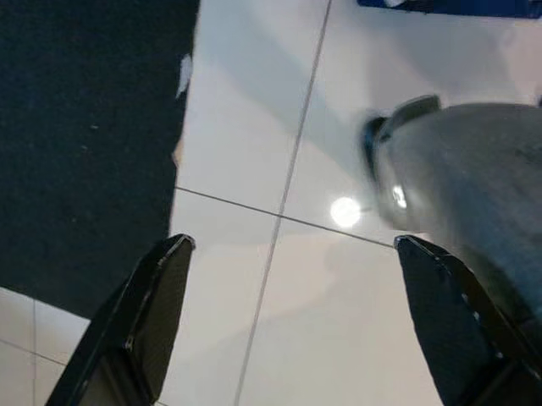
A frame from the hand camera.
Query: From the viewpoint of this shot, is the spot at (181, 117) under 30 centimetres away?
(1) No (2) Yes
Result: 1
Query: From the viewpoint of this shot, is the spot at (127, 52) under 100 centimetres away?
(1) Yes (2) No
Result: 1
Query: From the viewpoint of this shot, is the spot at (186, 79) under 40 centimetres away?
(1) No (2) Yes
Result: 1
Query: From the viewpoint of this shot, is the spot at (430, 320) under 20 centimetres away?
(1) No (2) Yes
Result: 2
Query: From the viewpoint of this shot, is the spot at (146, 309) under 4 centimetres away?
(1) No (2) Yes
Result: 1
Query: From the viewpoint of this shot, is the spot at (91, 331) under 10 centimetres away?
(1) No (2) Yes
Result: 2
Query: Estimate depth: the spot at (425, 348).
(1) 8.9 centimetres (2) 15.4 centimetres
Result: 1
Query: The spot at (181, 117) is how far from the spot at (91, 331)?
(1) 104.4 centimetres (2) 58.4 centimetres
Result: 2
